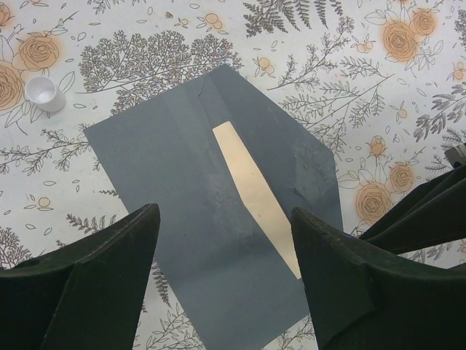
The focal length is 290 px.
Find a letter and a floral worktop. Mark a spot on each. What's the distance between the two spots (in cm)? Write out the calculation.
Letter: at (255, 193), depth: about 24.0 cm
Floral worktop: at (408, 74), depth: about 29.0 cm
Offset across the image: about 20.1 cm
Depth offset = 29.0 - 24.0 = 5.0 cm
Total distance = sqrt(offset across the image^2 + depth offset^2) = sqrt(20.1^2 + 5.0^2) = 20.7 cm
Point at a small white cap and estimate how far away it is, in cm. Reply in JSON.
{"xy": [41, 92], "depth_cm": 19.8}
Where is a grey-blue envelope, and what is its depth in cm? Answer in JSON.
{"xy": [182, 181], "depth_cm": 23.0}
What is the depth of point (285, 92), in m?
0.257
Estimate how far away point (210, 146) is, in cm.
23.7
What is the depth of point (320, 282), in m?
0.103
